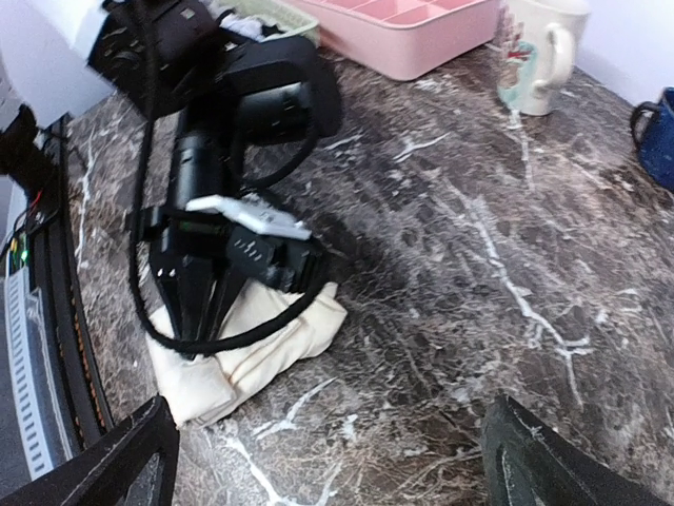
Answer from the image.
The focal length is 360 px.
In the tool frame, the pink tray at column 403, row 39 is offset from the fingertips by 8 cm to the right, 15 cm up and 35 cm forward.
The approach depth from the fingertips to the white cloth at column 204, row 389 is about 10 cm.
To be in line with the white cloth at column 204, row 389, the fingertips should slide 8 cm to the left.
